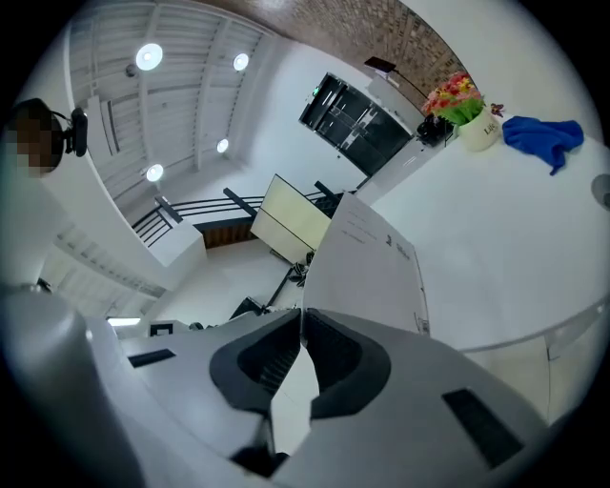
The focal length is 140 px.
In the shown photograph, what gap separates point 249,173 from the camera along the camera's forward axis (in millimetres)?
5927

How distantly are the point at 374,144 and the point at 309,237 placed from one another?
3787 mm

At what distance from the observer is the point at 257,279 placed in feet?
14.133

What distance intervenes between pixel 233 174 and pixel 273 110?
305.4 cm

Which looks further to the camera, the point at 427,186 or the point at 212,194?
the point at 212,194

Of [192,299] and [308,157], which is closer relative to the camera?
[192,299]

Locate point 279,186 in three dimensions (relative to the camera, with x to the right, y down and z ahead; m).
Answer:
(-0.457, -0.964, 2.442)

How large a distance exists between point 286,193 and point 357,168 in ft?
11.152

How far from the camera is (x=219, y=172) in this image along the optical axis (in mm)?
5180

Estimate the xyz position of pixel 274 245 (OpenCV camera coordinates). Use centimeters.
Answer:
(-79.1, 13.2, 355.5)

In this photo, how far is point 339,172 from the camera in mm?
4864

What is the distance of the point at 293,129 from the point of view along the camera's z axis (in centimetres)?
437.5

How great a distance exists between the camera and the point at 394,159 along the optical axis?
11.471 ft

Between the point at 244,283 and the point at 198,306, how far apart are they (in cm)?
145.3

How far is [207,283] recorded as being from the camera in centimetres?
350.0

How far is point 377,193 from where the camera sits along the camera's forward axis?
117.69 inches

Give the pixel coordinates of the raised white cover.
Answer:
[376, 263]

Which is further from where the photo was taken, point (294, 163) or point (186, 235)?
point (294, 163)
